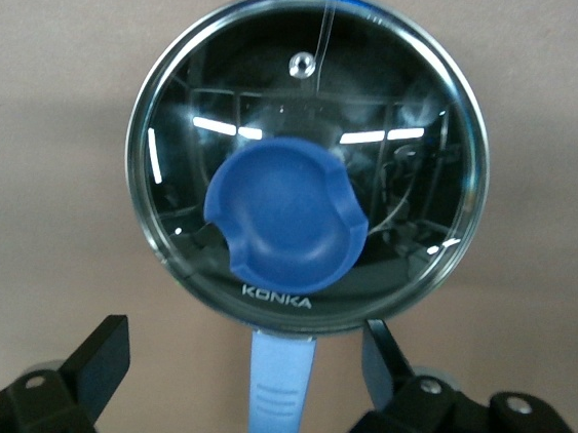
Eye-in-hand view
lateral correction for the lid at <323, 69>: right
fingertips to the lid at <323, 69> along approach axis: 10 mm
